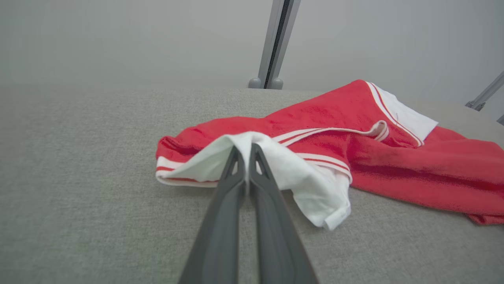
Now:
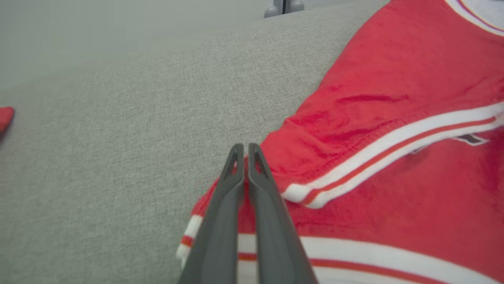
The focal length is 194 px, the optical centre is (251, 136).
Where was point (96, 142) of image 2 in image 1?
[49, 160]
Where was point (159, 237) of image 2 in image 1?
[74, 265]
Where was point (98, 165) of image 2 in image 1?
[42, 181]
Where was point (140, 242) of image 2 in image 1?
[53, 266]
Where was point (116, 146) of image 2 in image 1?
[67, 168]
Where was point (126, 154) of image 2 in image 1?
[73, 178]
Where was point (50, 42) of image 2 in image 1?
[45, 54]
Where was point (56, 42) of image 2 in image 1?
[51, 56]
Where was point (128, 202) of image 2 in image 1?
[56, 225]
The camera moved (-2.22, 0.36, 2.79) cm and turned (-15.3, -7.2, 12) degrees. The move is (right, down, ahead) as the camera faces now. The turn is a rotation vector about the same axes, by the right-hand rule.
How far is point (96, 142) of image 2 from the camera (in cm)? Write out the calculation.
In image 1: (49, 160)
Lens distortion: too large to triangulate
Depth ≈ 15.8 cm
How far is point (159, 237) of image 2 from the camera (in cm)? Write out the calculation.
In image 1: (74, 265)
Lens distortion: too large to triangulate
Depth ≈ 11.5 cm
